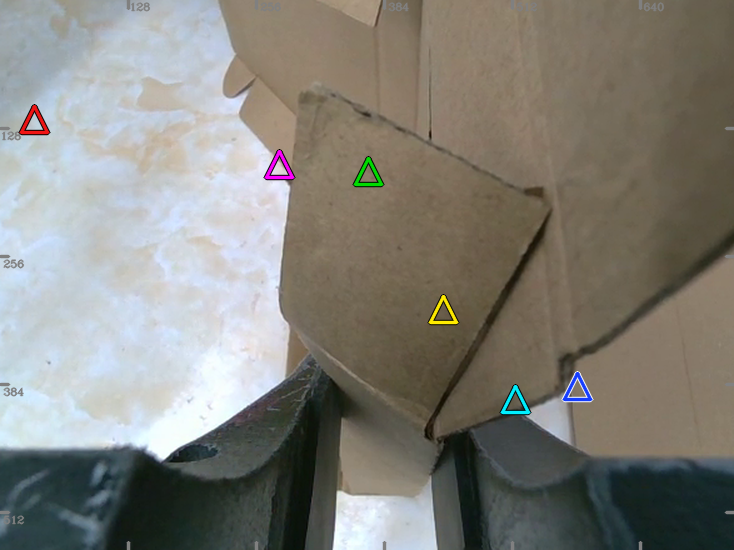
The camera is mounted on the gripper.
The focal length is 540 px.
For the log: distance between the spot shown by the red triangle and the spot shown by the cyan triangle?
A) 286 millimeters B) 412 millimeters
B

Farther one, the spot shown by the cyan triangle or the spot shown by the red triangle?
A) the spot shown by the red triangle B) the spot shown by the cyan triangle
A

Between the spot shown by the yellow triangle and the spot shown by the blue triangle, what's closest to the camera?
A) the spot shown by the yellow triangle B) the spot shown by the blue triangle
A

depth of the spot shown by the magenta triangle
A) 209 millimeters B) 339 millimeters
B

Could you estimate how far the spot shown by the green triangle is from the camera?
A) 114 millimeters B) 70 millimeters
B

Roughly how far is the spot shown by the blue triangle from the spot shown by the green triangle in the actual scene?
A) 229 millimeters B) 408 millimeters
A

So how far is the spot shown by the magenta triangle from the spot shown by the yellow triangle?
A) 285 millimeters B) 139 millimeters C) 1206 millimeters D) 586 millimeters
A

